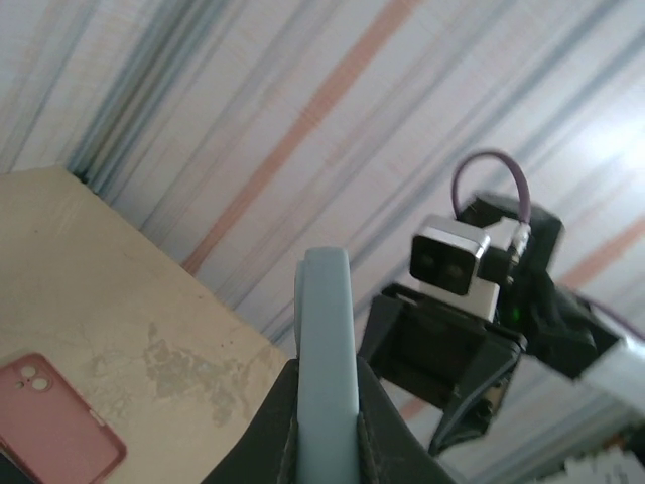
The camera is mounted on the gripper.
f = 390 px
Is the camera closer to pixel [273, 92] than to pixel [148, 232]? yep
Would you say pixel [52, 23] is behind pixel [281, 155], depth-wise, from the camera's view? nope
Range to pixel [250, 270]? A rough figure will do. 76 centimeters
